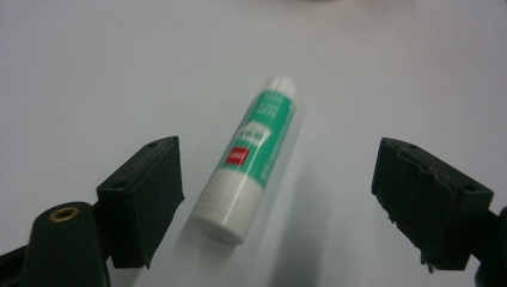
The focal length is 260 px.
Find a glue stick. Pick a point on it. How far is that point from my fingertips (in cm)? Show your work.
Where the fingertips would meet: pixel (275, 160), depth ≈ 11.4 cm
Glue stick: pixel (223, 215), depth ≈ 10.8 cm
Ahead = object depth − fingertip depth = 10.8 − 11.4 = -0.6 cm
Right of the fingertips ≈ -2.2 cm
Down from the fingertips ≈ 2.3 cm
Straight-line distance = √(ahead² + right² + down²) = √((-0.6)² + (-2.2)² + 2.3²) = 3.2 cm
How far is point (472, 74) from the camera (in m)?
0.208
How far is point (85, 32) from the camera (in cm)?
20.7
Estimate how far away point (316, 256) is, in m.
0.123
